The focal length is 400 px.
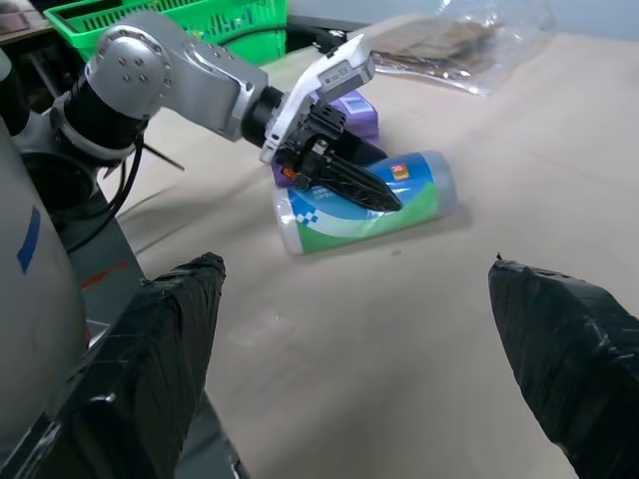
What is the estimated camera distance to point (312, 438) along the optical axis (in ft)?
0.696

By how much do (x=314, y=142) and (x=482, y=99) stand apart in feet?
0.952

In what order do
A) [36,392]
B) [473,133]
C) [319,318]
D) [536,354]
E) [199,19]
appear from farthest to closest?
1. [199,19]
2. [473,133]
3. [319,318]
4. [36,392]
5. [536,354]

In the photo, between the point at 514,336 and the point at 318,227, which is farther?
the point at 318,227

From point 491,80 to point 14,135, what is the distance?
516 millimetres

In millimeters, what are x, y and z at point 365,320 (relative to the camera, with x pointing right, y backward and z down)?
(32, -263, 53)

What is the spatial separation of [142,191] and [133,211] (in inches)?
1.41

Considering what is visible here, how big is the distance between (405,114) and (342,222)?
0.233 metres

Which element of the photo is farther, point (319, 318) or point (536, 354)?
point (319, 318)

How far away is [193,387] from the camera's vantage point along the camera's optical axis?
7.8cm

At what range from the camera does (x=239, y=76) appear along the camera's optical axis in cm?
28.3

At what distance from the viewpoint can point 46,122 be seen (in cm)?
30.5

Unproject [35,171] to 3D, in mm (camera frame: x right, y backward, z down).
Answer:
(-221, -302, -56)

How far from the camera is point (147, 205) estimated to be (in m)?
0.411

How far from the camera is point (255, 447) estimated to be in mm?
213

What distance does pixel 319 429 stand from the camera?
0.215 m

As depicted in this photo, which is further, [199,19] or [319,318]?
[199,19]

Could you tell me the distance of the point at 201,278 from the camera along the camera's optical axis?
8.7 cm

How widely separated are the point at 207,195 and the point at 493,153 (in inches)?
11.51

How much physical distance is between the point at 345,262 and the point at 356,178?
65 mm

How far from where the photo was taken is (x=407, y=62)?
556 millimetres

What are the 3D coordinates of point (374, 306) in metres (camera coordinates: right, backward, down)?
(0.039, -0.270, 0.045)

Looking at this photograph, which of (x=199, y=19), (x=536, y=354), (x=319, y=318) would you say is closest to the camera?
(x=536, y=354)
